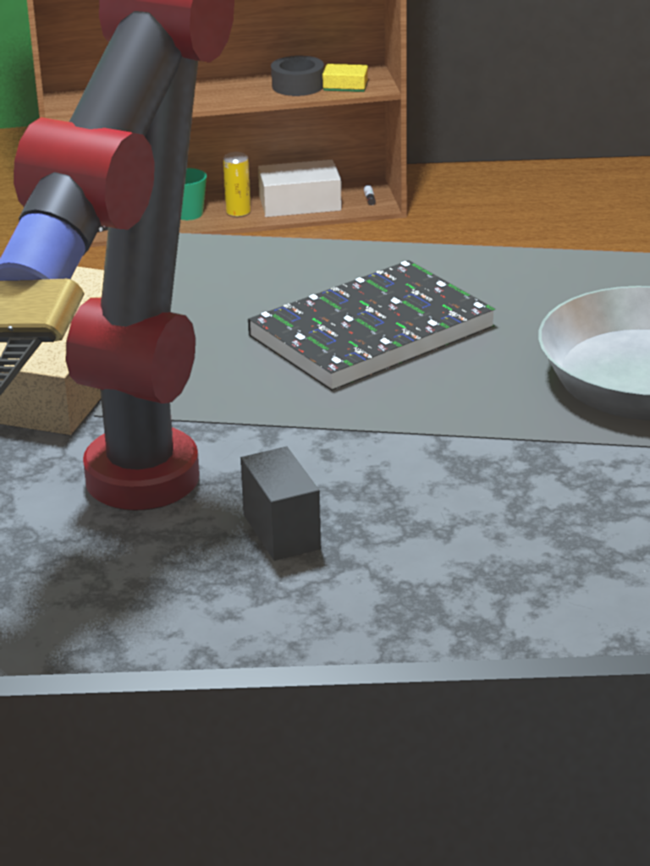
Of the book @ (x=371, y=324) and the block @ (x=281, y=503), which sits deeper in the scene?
book

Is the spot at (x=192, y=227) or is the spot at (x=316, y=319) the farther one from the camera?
spot at (x=192, y=227)

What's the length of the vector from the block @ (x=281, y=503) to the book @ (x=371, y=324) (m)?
0.42

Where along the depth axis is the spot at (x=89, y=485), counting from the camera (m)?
1.89

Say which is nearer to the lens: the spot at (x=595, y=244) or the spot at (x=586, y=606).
spot at (x=586, y=606)

